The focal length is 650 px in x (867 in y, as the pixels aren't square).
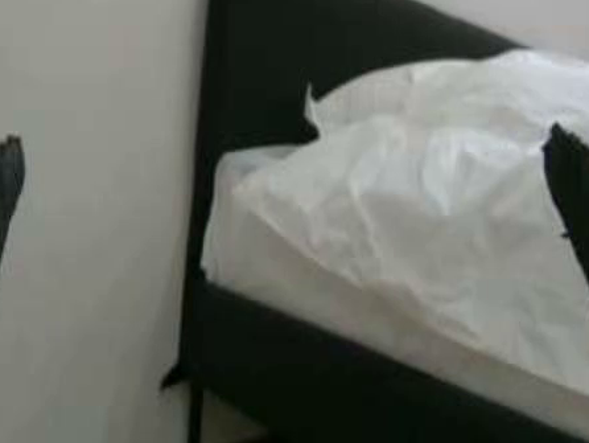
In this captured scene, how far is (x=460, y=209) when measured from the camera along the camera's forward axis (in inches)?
34.02

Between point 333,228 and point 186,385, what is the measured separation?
50.6cm

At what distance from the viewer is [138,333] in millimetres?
1216

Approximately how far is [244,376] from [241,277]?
0.440 feet

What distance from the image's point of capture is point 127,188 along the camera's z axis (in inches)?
45.89

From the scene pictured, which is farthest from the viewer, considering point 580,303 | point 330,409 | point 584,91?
point 584,91

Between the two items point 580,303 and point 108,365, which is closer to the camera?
point 580,303

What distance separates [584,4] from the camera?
2431 millimetres

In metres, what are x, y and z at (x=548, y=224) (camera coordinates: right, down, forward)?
(0.298, 0.000, 0.788)

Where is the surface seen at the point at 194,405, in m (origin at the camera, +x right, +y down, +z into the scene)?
(-0.207, 0.279, 1.313)

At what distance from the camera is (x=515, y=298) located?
79.4cm

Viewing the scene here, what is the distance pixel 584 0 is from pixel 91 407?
2106mm

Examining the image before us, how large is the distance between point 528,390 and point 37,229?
2.516 feet

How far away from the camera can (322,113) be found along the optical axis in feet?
4.292

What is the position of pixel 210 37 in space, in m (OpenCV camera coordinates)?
(-0.169, -0.274, 1.244)

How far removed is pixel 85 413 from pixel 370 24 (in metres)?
0.883

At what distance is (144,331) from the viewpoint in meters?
1.227

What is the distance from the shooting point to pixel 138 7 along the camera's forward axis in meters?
1.133

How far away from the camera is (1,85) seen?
97.7 centimetres

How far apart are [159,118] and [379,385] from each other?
0.559m

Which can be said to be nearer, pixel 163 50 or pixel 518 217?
pixel 518 217

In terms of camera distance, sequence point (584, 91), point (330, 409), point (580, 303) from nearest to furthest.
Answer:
point (580, 303), point (330, 409), point (584, 91)

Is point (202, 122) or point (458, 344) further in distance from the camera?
point (202, 122)
